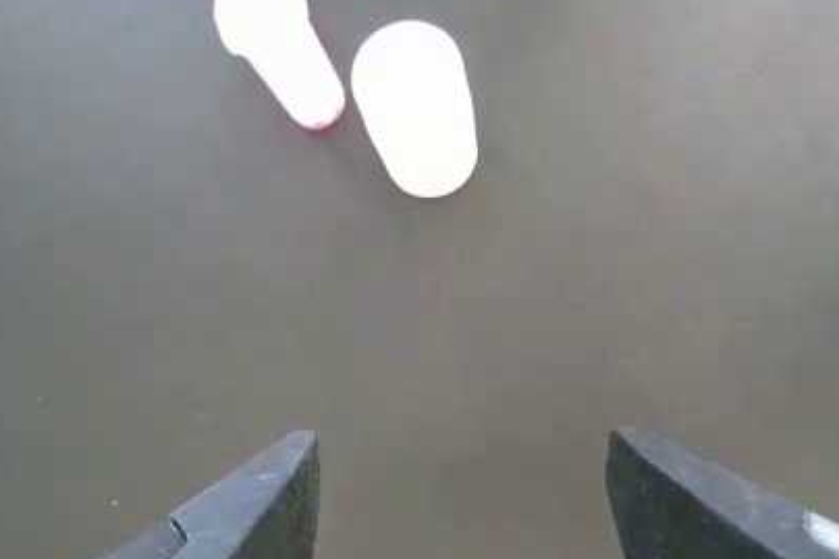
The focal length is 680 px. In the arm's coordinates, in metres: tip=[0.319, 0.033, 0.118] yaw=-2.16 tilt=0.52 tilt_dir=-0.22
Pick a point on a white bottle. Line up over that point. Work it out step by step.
White bottle: at (298, 71)
Spot straight below the gripper: (523, 455)
Offset right in the picture ~ -0.067 m
Offset up in the picture ~ 0.124 m
Picture right, in the arm's axes = (cos(yaw), sin(yaw)) = (cos(-2.16), sin(-2.16)) = (-0.556, -0.831)
Picture up, in the arm's axes = (-sin(yaw), cos(yaw)) = (0.831, -0.556)
Move = offset right * picture right + offset up * picture up = -0.067 * (-0.556, -0.831) + 0.124 * (0.831, -0.556) = (0.140, -0.013) m
New position = tip + move = (0.319, 0.033) + (0.140, -0.013) = (0.459, 0.020) m
Distance to move = sqrt(0.140**2 + (-0.013)**2) = 0.141 m
Already lined up (within 0.02 m)? 0.141 >= 0.02, so no
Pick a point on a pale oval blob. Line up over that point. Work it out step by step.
Pale oval blob: at (408, 73)
Spot straight below the gripper: (523, 455)
Offset right in the picture ~ -0.026 m
Offset up in the picture ~ 0.105 m
Picture right, in the arm's axes = (cos(yaw), sin(yaw)) = (cos(-2.16), sin(-2.16)) = (-0.556, -0.831)
Picture up, in the arm's axes = (-sin(yaw), cos(yaw)) = (0.831, -0.556)
Move = offset right * picture right + offset up * picture up = -0.026 * (-0.556, -0.831) + 0.105 * (0.831, -0.556) = (0.102, -0.037) m
New position = tip + move = (0.319, 0.033) + (0.102, -0.037) = (0.421, -0.004) m
Distance to move = sqrt(0.102**2 + (-0.037)**2) = 0.109 m
Already lined up (within 0.02 m)? 0.109 >= 0.02, so no
